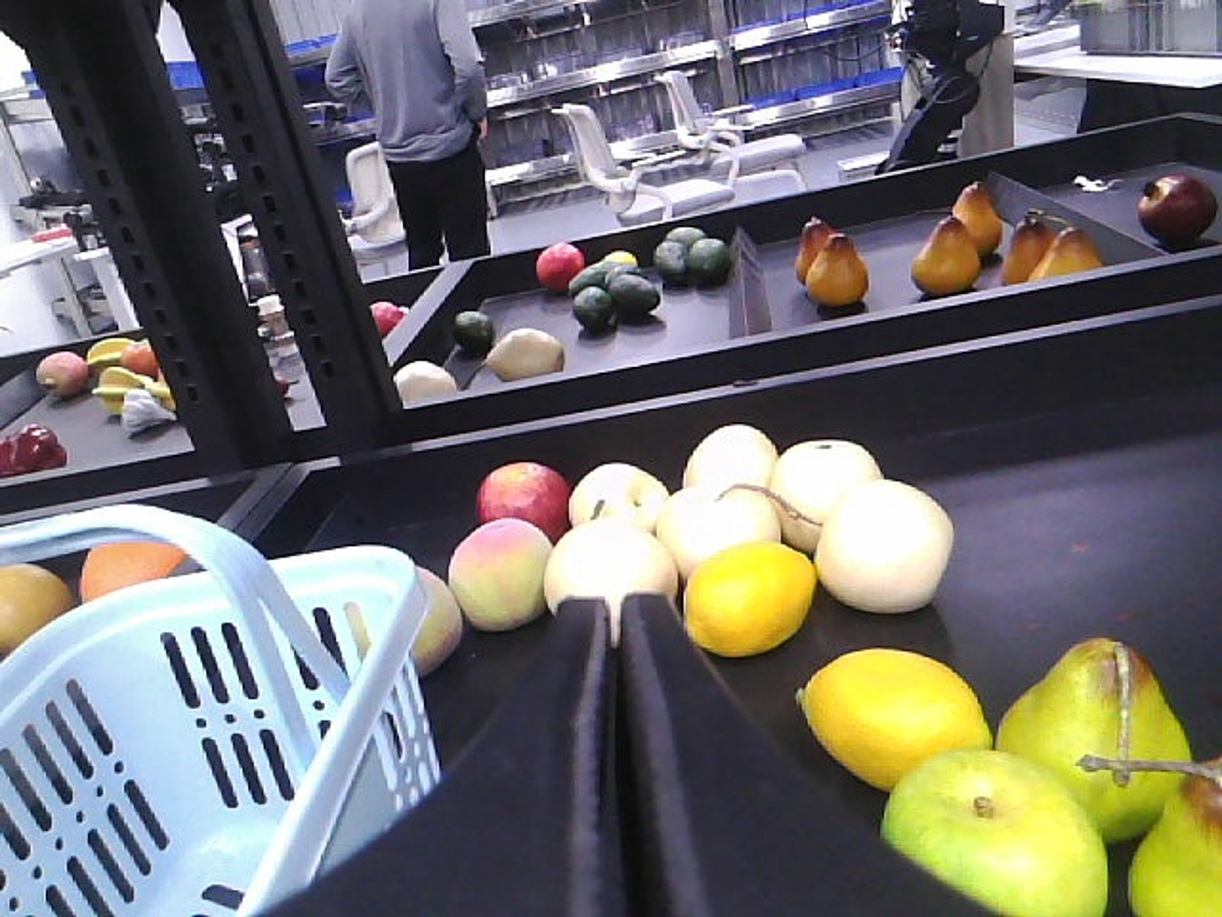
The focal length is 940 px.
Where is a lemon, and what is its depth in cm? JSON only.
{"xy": [749, 598], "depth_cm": 55.4}
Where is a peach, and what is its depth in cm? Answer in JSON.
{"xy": [501, 575], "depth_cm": 63.9}
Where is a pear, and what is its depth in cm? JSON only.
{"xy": [1089, 726], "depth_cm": 38.2}
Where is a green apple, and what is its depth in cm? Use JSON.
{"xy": [997, 831], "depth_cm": 34.2}
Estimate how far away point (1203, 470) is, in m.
0.658
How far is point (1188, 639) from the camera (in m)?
0.509
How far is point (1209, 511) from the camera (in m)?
0.612
